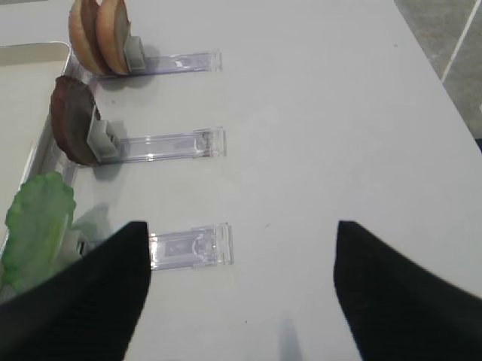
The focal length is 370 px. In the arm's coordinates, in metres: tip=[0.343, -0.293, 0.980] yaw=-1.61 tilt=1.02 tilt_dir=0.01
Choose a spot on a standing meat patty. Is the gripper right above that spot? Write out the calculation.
Standing meat patty: pixel (71, 121)
Where the gripper would land: (259, 360)
Error right in the picture ≈ -0.170 m
Error up in the picture ≈ 0.190 m
Picture right, in the arm's axes = (cos(yaw), sin(yaw)) = (cos(-1.61), sin(-1.61)) = (-0.039, -0.999)
Picture up, in the arm's axes = (-sin(yaw), cos(yaw)) = (0.999, -0.039)
Move = error right × picture right + error up × picture up = -0.170 × (-0.039, -0.999) + 0.190 × (0.999, -0.039) = (0.196, 0.162) m
Goal = tip + move = (0.343, -0.293) + (0.196, 0.162) = (0.539, -0.131) m
Distance to move = √(0.196² + 0.162²) = 0.254 m
Lined up (within 0.02 m)? 0.254 ≥ 0.02, so no
